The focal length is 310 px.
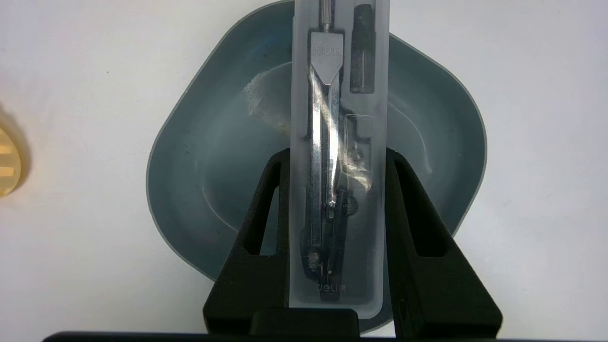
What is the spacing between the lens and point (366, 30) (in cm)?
10.7

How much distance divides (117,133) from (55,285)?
0.081 m

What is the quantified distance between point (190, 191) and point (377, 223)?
9.0cm

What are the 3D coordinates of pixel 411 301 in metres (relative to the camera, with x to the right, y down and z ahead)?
(0.024, 0.030, 0.071)

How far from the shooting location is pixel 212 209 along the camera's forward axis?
0.490ft

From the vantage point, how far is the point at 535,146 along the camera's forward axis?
159 mm

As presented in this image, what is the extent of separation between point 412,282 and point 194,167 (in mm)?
115

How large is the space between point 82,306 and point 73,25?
14.6cm

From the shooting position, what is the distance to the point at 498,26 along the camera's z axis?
0.541 ft

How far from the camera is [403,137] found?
6.01 inches

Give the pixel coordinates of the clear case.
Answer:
[338, 156]

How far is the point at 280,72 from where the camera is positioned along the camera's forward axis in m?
0.154

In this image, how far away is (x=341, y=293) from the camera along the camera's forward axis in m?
0.109

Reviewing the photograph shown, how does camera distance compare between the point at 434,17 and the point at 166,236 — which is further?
the point at 434,17

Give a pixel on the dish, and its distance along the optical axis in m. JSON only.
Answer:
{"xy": [214, 142], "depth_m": 0.153}

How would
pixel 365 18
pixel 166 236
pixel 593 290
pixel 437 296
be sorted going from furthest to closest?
pixel 593 290 → pixel 166 236 → pixel 365 18 → pixel 437 296

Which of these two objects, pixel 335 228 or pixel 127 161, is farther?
pixel 127 161

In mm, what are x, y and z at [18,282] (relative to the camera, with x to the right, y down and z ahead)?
(-143, 54, 152)

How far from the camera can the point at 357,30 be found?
0.107m
